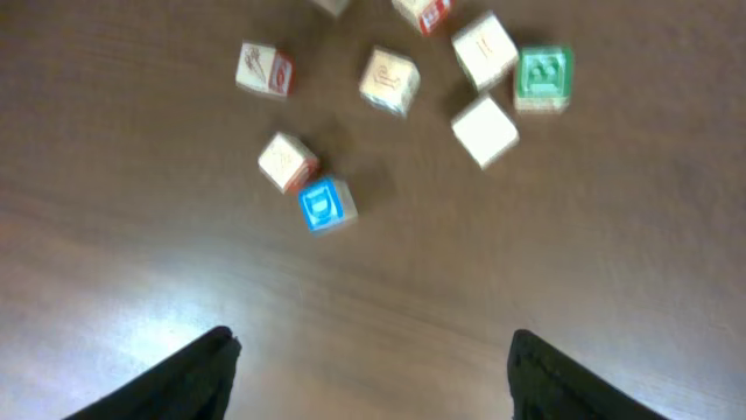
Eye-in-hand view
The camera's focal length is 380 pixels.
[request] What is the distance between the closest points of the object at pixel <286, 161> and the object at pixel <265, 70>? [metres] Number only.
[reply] 0.03
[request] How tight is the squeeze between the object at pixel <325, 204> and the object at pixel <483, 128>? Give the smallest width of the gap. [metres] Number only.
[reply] 0.09
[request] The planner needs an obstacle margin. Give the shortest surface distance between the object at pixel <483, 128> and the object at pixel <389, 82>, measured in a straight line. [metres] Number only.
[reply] 0.04
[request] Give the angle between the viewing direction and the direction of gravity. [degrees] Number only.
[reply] 17
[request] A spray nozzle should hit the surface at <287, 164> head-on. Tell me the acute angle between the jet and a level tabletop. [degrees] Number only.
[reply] 89
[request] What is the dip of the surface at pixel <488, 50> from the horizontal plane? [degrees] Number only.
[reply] 1
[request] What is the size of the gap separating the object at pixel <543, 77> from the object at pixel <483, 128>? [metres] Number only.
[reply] 0.01
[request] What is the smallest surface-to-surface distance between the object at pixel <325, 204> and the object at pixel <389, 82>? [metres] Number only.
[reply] 0.06
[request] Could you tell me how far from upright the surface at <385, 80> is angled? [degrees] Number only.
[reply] 89
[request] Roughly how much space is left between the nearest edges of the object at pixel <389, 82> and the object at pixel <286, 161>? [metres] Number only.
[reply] 0.06
